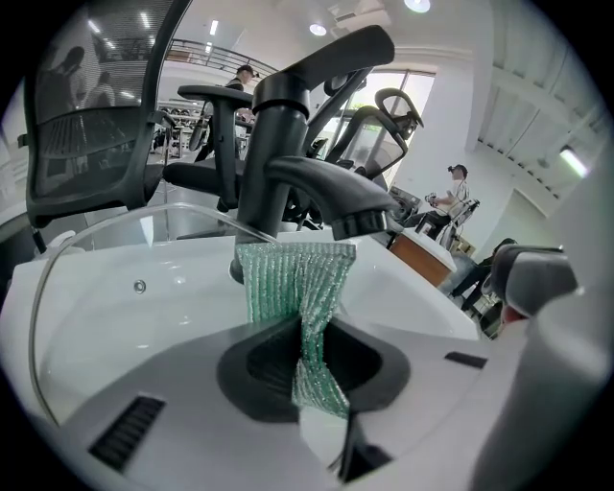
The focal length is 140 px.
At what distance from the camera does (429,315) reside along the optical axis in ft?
0.724

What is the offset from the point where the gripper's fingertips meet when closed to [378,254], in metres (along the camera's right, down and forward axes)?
(0.162, -0.026, 0.213)

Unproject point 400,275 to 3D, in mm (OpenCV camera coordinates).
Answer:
(203, 71, 278)

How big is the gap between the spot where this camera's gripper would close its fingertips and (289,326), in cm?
3.3

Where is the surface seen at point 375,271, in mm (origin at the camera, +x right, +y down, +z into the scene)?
(141, 59, 278)

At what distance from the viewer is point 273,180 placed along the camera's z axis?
94 mm

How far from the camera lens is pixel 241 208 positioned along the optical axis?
0.112 m

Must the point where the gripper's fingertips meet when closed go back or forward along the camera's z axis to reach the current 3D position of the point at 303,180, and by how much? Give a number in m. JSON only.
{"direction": "back", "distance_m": 0.047}

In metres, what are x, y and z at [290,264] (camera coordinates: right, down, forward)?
(-0.012, 0.015, 0.099)

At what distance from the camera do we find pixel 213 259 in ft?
0.480

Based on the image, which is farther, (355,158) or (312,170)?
(355,158)

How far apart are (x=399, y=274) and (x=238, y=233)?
0.318 m

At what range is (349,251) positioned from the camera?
0.099 meters

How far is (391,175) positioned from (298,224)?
2.790 meters

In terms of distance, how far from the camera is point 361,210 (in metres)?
0.045

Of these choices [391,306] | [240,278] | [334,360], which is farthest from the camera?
[391,306]

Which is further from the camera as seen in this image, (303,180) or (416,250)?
(416,250)

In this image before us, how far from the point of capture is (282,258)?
0.099 metres

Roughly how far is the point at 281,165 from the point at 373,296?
302 millimetres

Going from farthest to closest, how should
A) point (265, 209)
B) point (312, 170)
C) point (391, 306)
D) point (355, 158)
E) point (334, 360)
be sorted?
point (355, 158)
point (391, 306)
point (265, 209)
point (334, 360)
point (312, 170)

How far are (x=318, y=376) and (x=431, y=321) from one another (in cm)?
27.8

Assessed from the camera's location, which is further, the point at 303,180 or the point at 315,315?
the point at 315,315

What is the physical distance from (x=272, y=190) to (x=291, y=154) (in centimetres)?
2.9

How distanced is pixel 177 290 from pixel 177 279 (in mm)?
12

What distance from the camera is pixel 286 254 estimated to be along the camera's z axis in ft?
0.328

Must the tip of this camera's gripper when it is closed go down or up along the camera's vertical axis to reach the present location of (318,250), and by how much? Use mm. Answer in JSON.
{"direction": "up", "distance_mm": 48}

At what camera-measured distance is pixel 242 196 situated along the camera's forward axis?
4.26 inches
